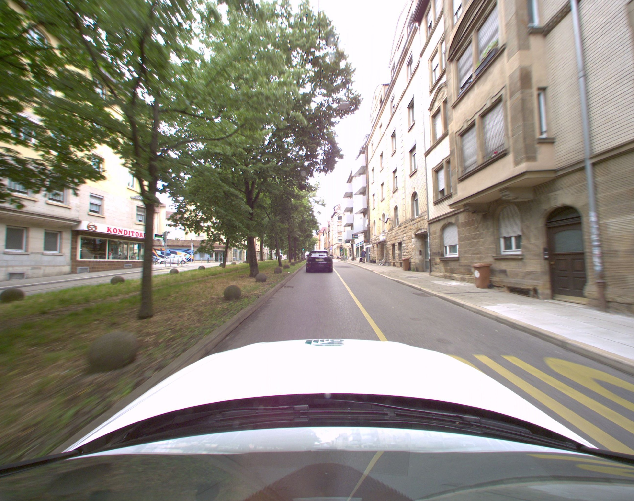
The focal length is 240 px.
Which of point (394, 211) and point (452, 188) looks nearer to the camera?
point (452, 188)

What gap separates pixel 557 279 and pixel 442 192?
7689 millimetres

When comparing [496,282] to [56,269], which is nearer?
[496,282]

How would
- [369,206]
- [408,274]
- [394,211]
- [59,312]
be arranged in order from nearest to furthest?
[59,312]
[408,274]
[394,211]
[369,206]

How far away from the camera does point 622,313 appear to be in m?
5.07

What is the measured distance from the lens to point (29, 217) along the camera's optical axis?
14.5 metres

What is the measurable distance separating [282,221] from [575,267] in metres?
13.1

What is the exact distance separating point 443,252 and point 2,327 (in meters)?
15.2

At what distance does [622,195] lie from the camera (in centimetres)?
507

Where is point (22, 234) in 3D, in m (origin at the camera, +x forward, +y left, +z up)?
(14.89, 18.74, 0.93)

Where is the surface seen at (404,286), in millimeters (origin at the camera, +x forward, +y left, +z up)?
(10873, -3813, -1686)

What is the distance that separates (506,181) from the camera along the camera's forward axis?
7084 mm

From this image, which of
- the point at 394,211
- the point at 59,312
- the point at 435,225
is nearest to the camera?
the point at 59,312

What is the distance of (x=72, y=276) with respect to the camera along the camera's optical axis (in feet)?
54.3

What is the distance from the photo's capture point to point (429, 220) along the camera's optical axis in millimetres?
13783

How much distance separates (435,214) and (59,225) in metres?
24.9

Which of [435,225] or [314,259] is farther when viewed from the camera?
[314,259]

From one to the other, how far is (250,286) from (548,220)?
996cm

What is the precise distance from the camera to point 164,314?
5.22 m

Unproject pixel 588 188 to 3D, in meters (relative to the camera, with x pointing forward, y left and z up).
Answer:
(5.63, -6.35, 1.42)

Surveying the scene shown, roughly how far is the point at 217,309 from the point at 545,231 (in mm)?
9377

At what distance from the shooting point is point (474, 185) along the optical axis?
869 centimetres

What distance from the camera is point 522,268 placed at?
762 centimetres
